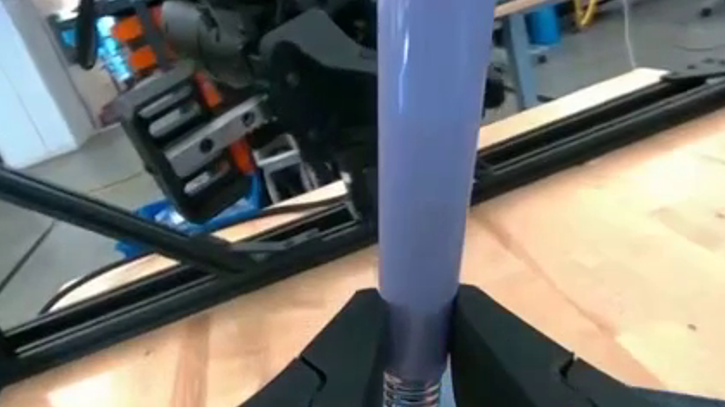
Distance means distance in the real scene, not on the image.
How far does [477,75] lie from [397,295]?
39mm

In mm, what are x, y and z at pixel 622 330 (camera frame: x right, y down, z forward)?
(141, 69, 303)

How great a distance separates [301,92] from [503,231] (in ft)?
0.880

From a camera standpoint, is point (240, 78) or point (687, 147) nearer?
point (240, 78)

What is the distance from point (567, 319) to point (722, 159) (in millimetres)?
218

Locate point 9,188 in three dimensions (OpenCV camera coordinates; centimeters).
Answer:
(-26.1, -1.1, 40.8)

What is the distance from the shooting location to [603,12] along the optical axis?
475.2 cm

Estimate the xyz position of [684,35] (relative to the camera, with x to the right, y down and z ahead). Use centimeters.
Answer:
(196.4, -102.6, 342.4)

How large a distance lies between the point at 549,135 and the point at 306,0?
0.373 meters

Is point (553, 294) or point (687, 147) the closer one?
point (553, 294)

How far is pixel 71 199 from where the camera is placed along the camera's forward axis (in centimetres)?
42.3

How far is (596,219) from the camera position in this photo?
0.410 m

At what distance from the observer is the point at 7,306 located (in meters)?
2.819

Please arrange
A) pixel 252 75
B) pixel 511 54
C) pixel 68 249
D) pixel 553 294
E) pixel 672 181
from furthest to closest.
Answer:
pixel 68 249
pixel 511 54
pixel 672 181
pixel 553 294
pixel 252 75

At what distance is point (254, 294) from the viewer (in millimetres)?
469

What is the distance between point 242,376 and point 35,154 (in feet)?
17.349

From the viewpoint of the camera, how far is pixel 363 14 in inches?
8.99

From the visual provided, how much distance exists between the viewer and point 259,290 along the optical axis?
18.58 inches

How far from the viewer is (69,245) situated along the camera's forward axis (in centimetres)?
339.0

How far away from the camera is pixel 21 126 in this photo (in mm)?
4738

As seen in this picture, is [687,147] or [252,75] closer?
[252,75]

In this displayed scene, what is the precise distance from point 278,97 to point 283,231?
312mm

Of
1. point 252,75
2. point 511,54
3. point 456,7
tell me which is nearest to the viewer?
point 456,7
